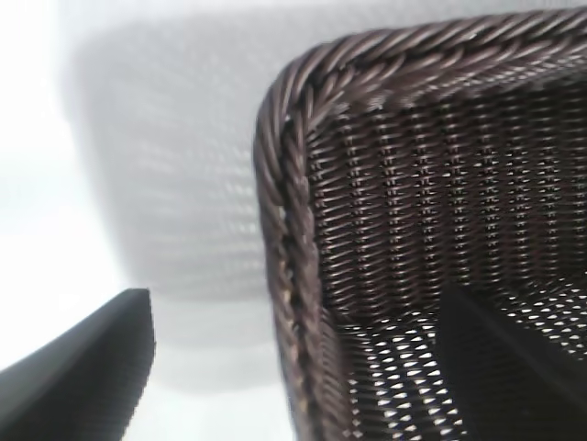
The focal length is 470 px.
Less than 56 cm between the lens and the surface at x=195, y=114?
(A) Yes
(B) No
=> A
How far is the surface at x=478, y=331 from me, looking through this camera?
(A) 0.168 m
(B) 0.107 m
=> B
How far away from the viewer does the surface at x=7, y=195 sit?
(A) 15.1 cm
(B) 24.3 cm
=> B
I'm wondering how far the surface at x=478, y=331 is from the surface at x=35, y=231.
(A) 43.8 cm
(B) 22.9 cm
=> B
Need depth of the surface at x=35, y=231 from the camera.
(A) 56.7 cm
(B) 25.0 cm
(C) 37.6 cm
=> B
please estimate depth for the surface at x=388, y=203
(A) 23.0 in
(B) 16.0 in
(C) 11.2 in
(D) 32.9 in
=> C
